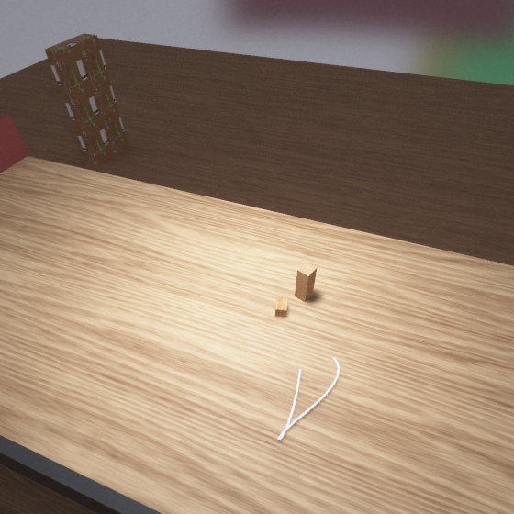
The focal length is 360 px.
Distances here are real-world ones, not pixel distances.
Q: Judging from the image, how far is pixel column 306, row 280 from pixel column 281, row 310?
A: approximately 0.10 meters
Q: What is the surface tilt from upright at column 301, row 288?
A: approximately 1°
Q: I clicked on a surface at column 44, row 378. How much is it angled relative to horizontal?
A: approximately 0°
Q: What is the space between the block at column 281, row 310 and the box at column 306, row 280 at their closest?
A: approximately 0.03 meters
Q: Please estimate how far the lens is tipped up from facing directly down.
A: approximately 44°
